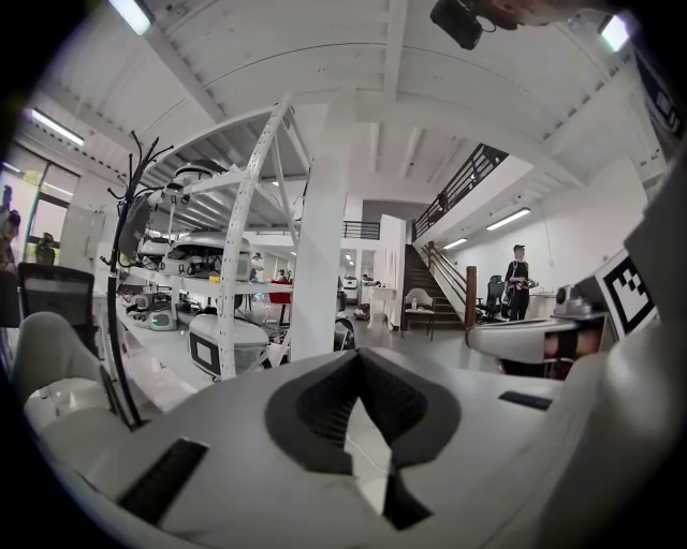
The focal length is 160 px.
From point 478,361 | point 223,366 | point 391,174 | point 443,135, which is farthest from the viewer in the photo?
point 391,174

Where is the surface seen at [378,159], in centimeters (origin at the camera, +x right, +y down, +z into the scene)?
(106.7, -451.8, 576.9)

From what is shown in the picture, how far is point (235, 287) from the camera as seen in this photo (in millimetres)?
482

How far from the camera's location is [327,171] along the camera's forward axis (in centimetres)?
92.3

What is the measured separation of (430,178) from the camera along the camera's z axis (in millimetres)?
6330

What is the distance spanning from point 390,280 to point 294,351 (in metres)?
2.564

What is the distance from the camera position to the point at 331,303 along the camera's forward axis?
2.875ft

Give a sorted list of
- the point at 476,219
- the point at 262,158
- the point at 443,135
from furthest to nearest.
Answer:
the point at 443,135 → the point at 476,219 → the point at 262,158

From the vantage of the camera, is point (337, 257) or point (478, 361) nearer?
point (337, 257)

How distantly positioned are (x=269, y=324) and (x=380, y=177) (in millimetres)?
7089

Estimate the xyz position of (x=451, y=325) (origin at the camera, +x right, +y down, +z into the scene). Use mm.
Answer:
(1905, 1062, 2738)

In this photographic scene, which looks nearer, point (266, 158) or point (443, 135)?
point (266, 158)

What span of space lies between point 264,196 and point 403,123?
143.7 cm

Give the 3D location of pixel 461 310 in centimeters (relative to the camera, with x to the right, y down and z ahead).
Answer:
(242.3, 89.6, 315.5)

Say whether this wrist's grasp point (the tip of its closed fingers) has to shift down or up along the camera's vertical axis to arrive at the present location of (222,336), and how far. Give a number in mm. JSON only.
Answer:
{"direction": "down", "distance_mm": 155}

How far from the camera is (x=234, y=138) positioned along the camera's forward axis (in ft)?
2.081

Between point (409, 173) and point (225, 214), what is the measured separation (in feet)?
24.470

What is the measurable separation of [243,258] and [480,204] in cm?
367.4

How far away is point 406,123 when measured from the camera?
44.89 inches

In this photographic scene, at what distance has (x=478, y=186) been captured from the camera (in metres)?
2.445

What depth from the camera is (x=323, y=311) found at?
847mm

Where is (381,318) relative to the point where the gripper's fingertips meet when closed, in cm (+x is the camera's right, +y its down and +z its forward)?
(63.4, 100.5, 328.2)

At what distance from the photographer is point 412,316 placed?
276.3 centimetres

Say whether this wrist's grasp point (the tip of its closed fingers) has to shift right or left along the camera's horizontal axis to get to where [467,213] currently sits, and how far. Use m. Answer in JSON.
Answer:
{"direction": "right", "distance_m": 2.450}

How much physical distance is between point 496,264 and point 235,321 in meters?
4.705

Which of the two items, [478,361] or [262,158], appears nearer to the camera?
[262,158]

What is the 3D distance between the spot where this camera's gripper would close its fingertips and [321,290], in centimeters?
76.9
